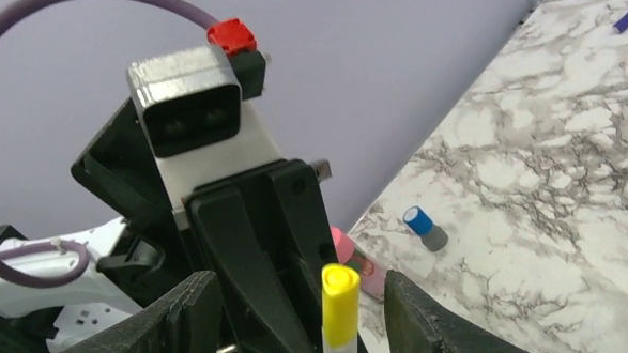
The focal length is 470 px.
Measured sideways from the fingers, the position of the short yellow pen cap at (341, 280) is 1.3cm to the right.
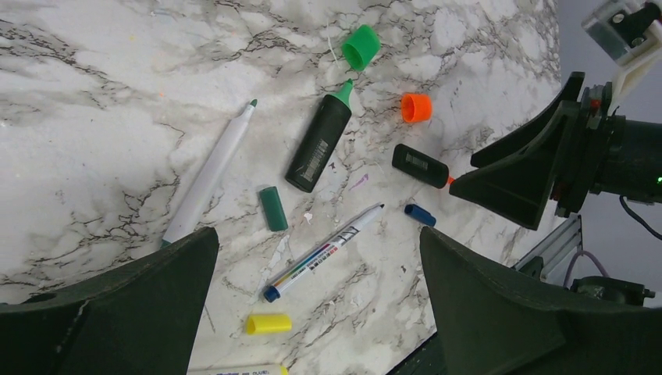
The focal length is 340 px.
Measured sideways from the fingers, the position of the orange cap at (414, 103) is 8.6cm to the right.
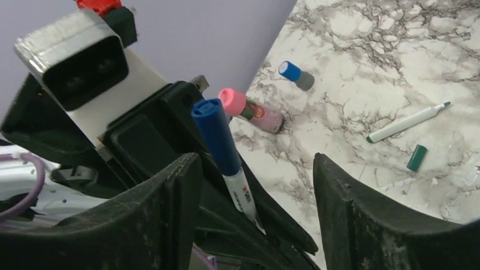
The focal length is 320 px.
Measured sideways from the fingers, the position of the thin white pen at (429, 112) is 20.1cm to the right.
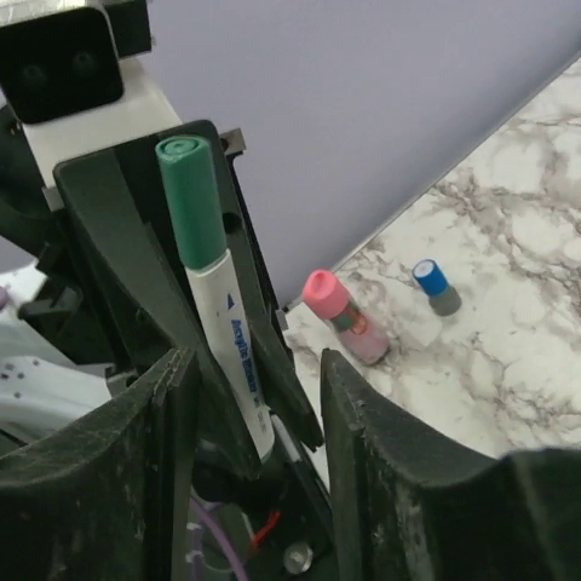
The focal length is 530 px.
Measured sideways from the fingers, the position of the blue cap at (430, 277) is 16.4cm to the right.
